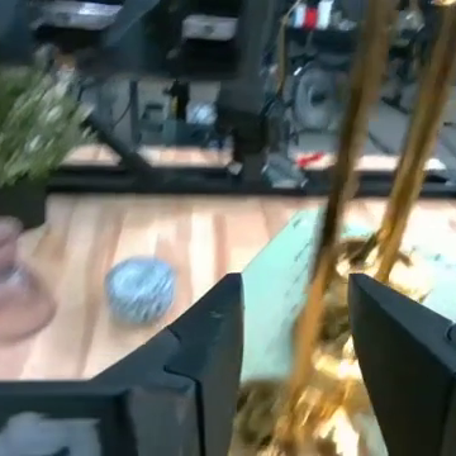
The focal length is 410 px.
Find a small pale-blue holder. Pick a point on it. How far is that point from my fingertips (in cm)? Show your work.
Where the fingertips would meet: at (305, 295), depth ≈ 10.9 cm
Small pale-blue holder: at (142, 285), depth ≈ 36.6 cm
Forward = object depth − fingertip depth = 36.6 − 10.9 = 25.7 cm
Right of the fingertips ≈ -11.9 cm
Down from the fingertips ≈ 3.5 cm
Distance = √(forward² + right² + down²) = √(25.7² + (-11.9)² + 3.5²) = 28.5 cm
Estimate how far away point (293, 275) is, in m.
0.240
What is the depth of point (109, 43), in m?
0.191
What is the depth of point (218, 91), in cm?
54.4
